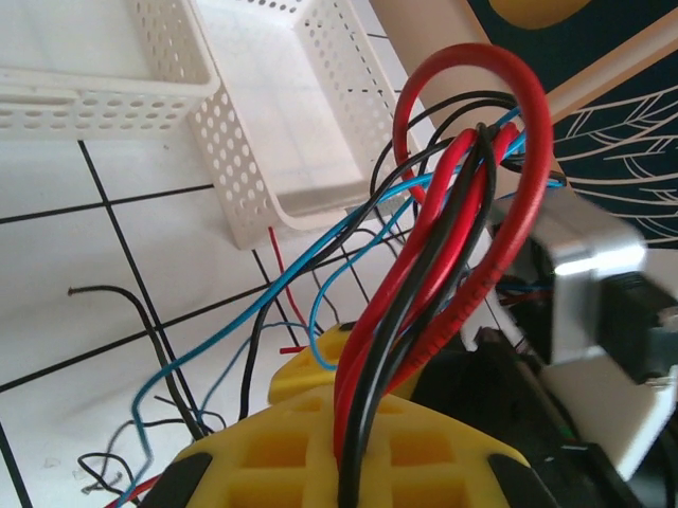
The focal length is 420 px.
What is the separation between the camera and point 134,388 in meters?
0.274

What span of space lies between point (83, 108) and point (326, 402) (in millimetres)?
281

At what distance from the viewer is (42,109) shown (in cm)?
25.6

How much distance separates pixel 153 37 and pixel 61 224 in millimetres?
180

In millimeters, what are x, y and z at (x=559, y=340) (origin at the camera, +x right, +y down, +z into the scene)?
(64, 24, 119)

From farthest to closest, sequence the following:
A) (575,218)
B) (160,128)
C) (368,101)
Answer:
(368,101) → (160,128) → (575,218)

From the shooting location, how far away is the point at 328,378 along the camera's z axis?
15.5 centimetres

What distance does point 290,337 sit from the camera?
14.17 inches

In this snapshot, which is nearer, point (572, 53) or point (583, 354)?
point (583, 354)

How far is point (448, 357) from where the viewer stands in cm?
16.3

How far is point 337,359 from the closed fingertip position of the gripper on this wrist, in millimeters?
72

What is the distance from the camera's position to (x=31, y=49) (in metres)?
0.310

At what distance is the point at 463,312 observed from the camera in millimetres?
64

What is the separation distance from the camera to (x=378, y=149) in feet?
1.599

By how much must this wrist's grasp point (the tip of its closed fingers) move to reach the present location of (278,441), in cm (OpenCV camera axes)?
(-1.1, -0.3, -2.3)

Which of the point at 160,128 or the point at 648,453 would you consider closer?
the point at 648,453

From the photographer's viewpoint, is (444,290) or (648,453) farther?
(648,453)

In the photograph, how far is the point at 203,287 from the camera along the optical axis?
328 millimetres

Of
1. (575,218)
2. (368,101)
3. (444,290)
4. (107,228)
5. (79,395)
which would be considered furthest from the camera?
(368,101)

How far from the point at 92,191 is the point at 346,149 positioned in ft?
0.913

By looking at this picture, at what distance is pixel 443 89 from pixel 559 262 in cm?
64.9

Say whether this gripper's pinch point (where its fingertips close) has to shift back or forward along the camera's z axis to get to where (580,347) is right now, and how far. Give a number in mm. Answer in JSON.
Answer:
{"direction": "forward", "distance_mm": 23}

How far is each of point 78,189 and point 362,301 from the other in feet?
0.864

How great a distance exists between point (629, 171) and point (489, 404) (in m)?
0.543

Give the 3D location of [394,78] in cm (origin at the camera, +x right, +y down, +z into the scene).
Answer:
(8.7, -26.7, 62.7)

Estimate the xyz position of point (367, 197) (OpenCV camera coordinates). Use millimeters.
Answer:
(34, -67, 477)

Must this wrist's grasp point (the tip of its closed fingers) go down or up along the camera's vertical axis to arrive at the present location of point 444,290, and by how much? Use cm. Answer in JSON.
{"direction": "up", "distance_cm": 2.9}
